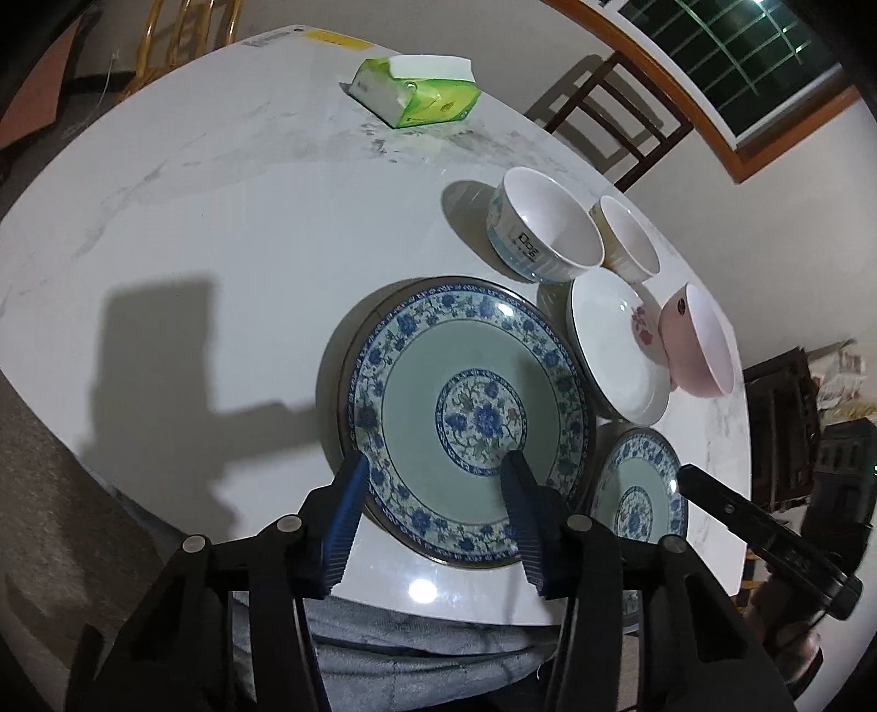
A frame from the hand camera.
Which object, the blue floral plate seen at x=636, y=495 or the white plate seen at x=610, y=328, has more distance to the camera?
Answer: the white plate
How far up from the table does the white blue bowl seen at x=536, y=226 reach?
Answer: 2.5 inches
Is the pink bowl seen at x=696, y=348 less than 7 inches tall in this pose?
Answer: yes
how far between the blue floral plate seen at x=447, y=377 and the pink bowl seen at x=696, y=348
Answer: 11.0 inches
